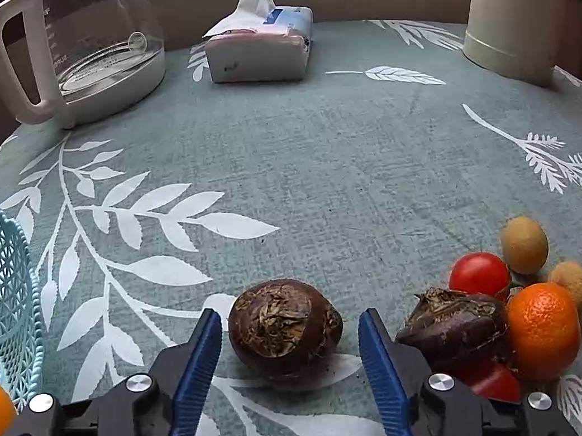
If a photographer sorted just the oval orange at pixel 543,318 and the tissue pack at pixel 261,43 into near and far layers, would the oval orange at pixel 543,318 go in the background or the foreground?
(1) the background (2) the foreground
(2)
After a horizontal flip (left swapped with right), which half of the image would the oval orange at pixel 543,318 be in, right or left?
(1) left (2) right
(1)
To stretch a string straight from the camera to one object, which needs the shorter string, the tissue pack or the oval orange at pixel 543,318?
(1) the tissue pack (2) the oval orange
(2)
If a zoomed-in crop is centered on the oval orange at pixel 543,318 and I want it on the tissue pack instead, which way do I slide the crop, right or left?
(1) right (2) left
(2)
